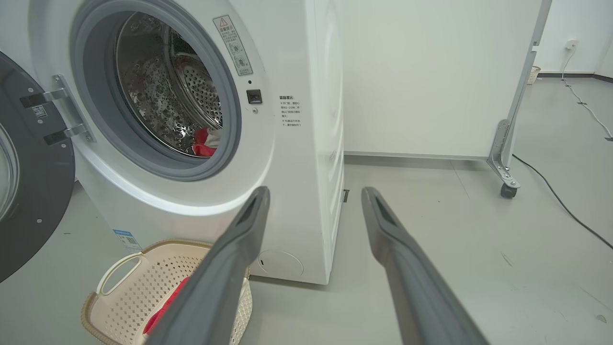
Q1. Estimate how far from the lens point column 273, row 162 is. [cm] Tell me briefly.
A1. Approximately 38.4 cm.

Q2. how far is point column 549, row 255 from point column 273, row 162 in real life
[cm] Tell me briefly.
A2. Around 76.3 cm.

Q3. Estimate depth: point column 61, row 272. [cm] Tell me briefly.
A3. Looks like 65.8 cm.

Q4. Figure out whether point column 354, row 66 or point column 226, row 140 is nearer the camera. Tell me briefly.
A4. Point column 226, row 140, it seems.

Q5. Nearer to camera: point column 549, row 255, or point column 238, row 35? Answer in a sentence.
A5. The nearer one is point column 238, row 35.

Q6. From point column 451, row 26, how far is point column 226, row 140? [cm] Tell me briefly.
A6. Just about 74.6 cm.

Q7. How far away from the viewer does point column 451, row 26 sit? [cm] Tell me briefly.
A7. Roughly 68.3 cm from the viewpoint.

